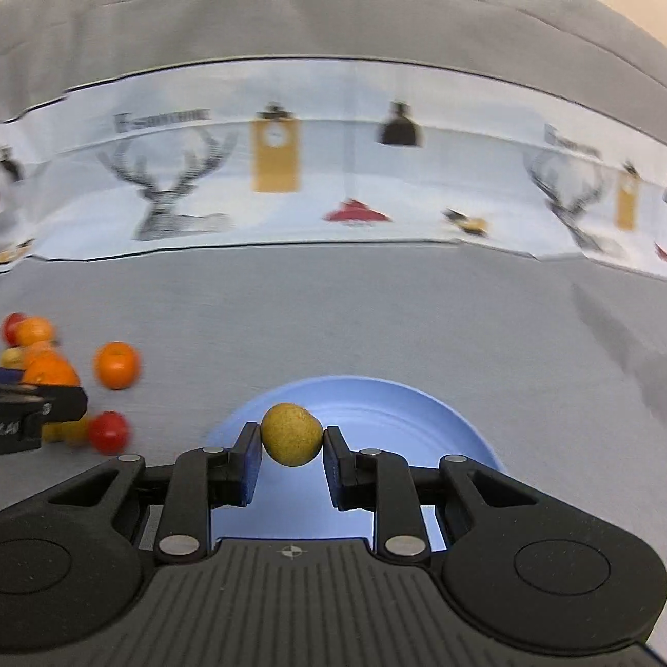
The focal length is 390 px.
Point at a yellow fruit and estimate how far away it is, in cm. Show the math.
Pixel: (292, 431)
Opposite edges: (266, 413), (314, 457)
Span in the image = √((314 − 266)² + (457 − 413)²) = 65 px
True span ≈ 2.4 cm
Distance from the camera = focal length × true span / span in the image = 390 × 2.4 / 65 = 14.4 cm
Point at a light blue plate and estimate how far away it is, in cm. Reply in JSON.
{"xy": [386, 415], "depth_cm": 25.9}
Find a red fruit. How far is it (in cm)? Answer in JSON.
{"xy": [110, 431], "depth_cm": 24.0}
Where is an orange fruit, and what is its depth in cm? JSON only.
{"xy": [118, 359], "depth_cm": 28.2}
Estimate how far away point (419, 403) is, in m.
0.251
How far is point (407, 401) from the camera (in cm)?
25.5
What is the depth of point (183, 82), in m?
0.411
